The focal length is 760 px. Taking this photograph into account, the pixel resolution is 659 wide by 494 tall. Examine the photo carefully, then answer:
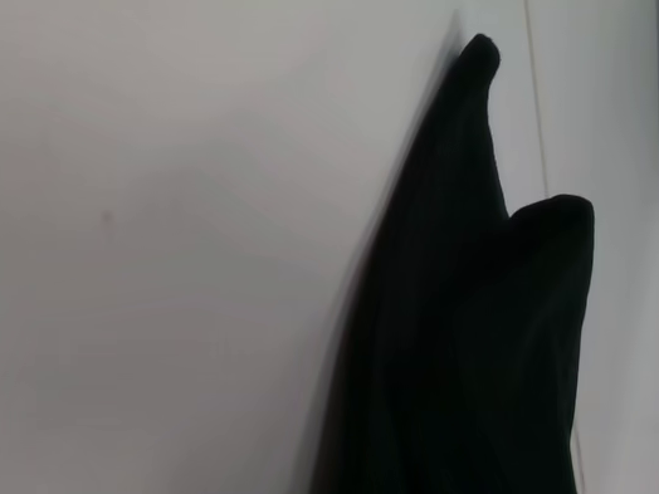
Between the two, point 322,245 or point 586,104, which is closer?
point 322,245

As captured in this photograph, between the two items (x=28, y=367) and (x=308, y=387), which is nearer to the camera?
(x=28, y=367)

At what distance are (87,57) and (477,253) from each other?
0.522ft

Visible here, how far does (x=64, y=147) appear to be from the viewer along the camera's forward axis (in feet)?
0.332

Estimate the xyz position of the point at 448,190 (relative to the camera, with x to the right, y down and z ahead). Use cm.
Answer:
(3.5, -1.7, 22.6)

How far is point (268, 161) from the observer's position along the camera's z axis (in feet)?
0.477

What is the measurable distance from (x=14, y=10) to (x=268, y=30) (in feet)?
0.192

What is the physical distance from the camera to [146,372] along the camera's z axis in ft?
0.383

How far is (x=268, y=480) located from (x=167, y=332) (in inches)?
1.76

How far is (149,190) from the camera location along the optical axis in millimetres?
116

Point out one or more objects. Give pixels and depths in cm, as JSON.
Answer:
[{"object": "shirt", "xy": [472, 356], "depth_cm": 21.7}]

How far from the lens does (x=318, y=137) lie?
163 millimetres

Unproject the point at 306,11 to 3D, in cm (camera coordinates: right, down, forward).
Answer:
(-0.5, -4.8, 15.7)

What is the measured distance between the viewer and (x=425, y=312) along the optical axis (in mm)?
213

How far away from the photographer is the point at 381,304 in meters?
0.188

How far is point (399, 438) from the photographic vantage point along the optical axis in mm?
197

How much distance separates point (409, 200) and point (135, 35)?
10.6cm

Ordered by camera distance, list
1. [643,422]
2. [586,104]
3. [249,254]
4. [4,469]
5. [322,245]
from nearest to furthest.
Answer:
[4,469], [249,254], [322,245], [586,104], [643,422]
